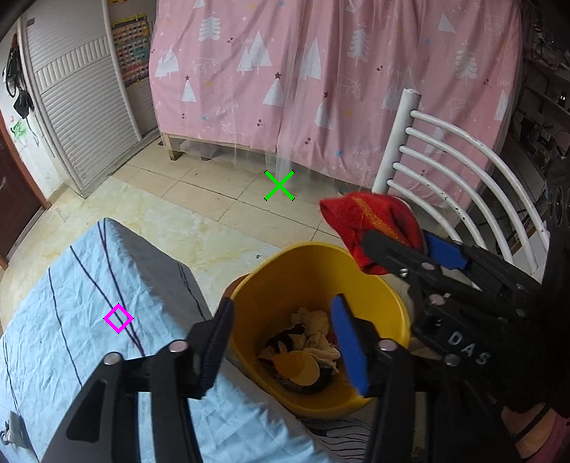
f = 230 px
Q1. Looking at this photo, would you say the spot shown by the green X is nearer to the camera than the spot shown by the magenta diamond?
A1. No.

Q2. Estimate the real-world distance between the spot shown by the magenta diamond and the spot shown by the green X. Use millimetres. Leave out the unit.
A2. 1182

